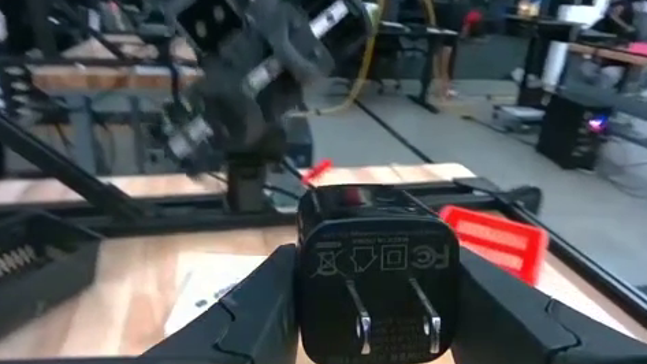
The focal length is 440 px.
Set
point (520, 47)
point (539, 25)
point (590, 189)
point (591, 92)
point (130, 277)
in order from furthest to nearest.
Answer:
point (520, 47) → point (539, 25) → point (591, 92) → point (590, 189) → point (130, 277)

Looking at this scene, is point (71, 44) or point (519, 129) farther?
point (519, 129)

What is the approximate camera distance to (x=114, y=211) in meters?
0.520

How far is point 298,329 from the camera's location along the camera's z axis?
91mm

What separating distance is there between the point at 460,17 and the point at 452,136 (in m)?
1.467

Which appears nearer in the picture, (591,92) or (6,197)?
(6,197)

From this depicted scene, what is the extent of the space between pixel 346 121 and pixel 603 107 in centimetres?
189.6

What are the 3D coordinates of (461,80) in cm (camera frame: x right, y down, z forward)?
(143.9, -105.7, 459.8)

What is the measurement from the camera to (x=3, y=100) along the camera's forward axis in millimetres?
1406

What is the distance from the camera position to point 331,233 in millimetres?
87

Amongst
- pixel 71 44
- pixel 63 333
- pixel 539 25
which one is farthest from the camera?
pixel 539 25

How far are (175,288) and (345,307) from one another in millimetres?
397

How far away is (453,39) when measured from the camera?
14.045 ft

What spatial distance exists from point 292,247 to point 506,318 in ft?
0.165

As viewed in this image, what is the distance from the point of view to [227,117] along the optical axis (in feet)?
1.152

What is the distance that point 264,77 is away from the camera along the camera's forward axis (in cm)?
34.1

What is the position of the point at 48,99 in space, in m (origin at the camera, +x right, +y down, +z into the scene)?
(-0.861, -0.259, 1.414)

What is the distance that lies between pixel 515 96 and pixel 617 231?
8.246ft

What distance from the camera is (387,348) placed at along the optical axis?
9.1 centimetres

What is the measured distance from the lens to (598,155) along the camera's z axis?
320.8cm

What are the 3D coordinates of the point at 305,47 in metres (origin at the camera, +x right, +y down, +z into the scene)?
(-0.013, -0.100, 0.333)

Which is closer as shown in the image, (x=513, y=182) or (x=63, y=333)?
(x=63, y=333)

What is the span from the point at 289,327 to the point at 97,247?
406 millimetres
